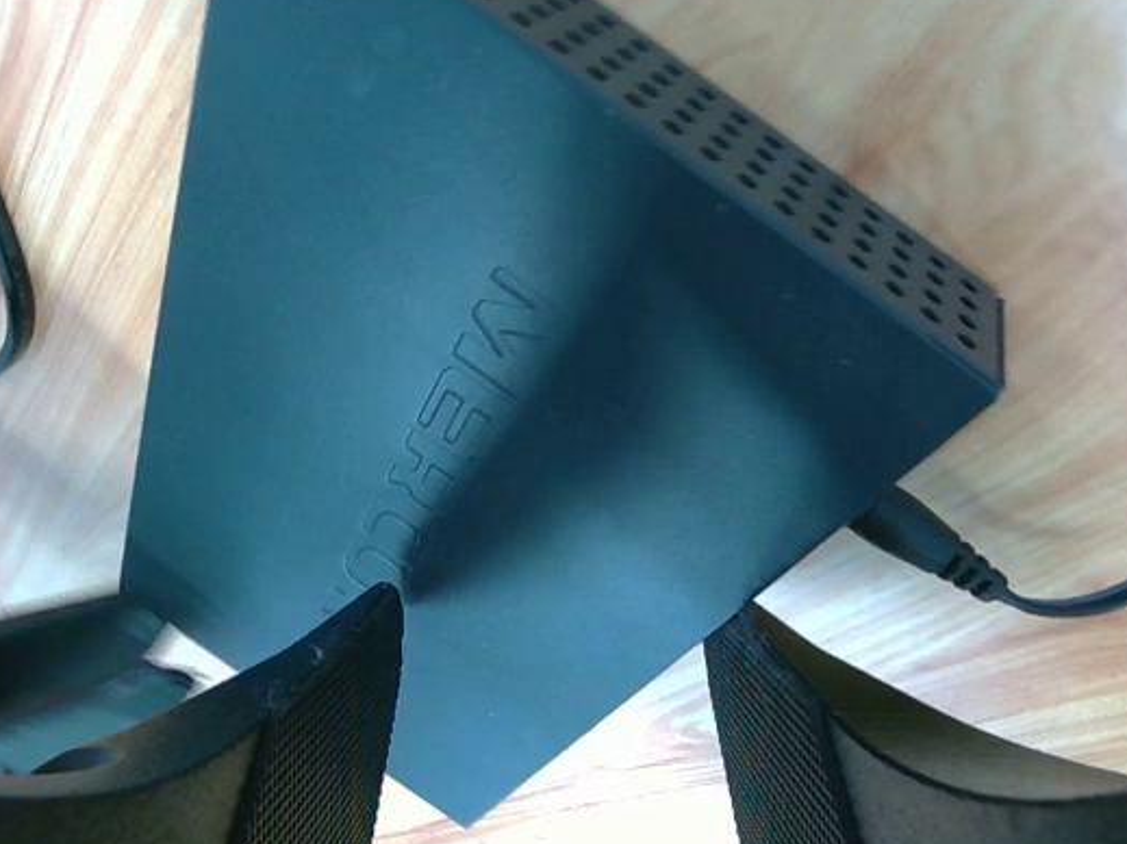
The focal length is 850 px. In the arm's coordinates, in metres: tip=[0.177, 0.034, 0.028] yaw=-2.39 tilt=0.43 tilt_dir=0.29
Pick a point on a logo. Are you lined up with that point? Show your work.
Logo: pixel (444, 437)
Where the gripper would land: (553, 601)
Error right in the picture ≈ -0.013 m
Error up in the picture ≈ 0.037 m
Picture right, in the arm's axes = (cos(yaw), sin(yaw)) = (cos(-2.39), sin(-2.39)) = (-0.731, -0.683)
Picture up, in the arm's axes = (-sin(yaw), cos(yaw)) = (0.683, -0.731)
Move = error right × picture right + error up × picture up = -0.013 × (-0.731, -0.683) + 0.037 × (0.683, -0.731) = (0.035, -0.018) m
Target = tip + move = (0.177, 0.034) + (0.035, -0.018) = (0.212, 0.016) m
Length of the move = √(0.035² + (-0.018)²) = 0.039 m
Lined up (within 0.02 m)? 0.039 ≥ 0.02, so no
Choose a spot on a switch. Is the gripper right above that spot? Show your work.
Switch: pixel (526, 361)
Where the gripper would land: (553, 601)
Error right in the picture ≈ 0.000 m
Error up in the picture ≈ 0.053 m
Picture right, in the arm's axes = (cos(yaw), sin(yaw)) = (cos(-2.39), sin(-2.39)) = (-0.731, -0.683)
Picture up, in the arm's axes = (-sin(yaw), cos(yaw)) = (0.683, -0.731)
Move = error right × picture right + error up × picture up = 0.000 × (-0.731, -0.683) + 0.053 × (0.683, -0.731) = (0.036, -0.039) m
Target = tip + move = (0.177, 0.034) + (0.036, -0.039) = (0.213, -0.005) m
Length of the move = √(0.036² + (-0.039)²) = 0.053 m
Lined up (within 0.02 m)? 0.053 ≥ 0.02, so no
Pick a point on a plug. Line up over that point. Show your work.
Plug: pixel (932, 545)
Where the gripper would land: (553, 601)
Error right in the picture ≈ 0.056 m
Error up in the picture ≈ 0.026 m
Picture right, in the arm's axes = (cos(yaw), sin(yaw)) = (cos(-2.39), sin(-2.39)) = (-0.731, -0.683)
Picture up, in the arm's axes = (-sin(yaw), cos(yaw)) = (0.683, -0.731)
Move = error right × picture right + error up × picture up = 0.056 × (-0.731, -0.683) + 0.026 × (0.683, -0.731) = (-0.023, -0.057) m
Target = tip + move = (0.177, 0.034) + (-0.023, -0.057) = (0.154, -0.023) m
Length of the move = √((-0.023)² + (-0.057)²) = 0.061 m
Lined up before moving (within 0.02 m)? 0.061 ≥ 0.02, so no
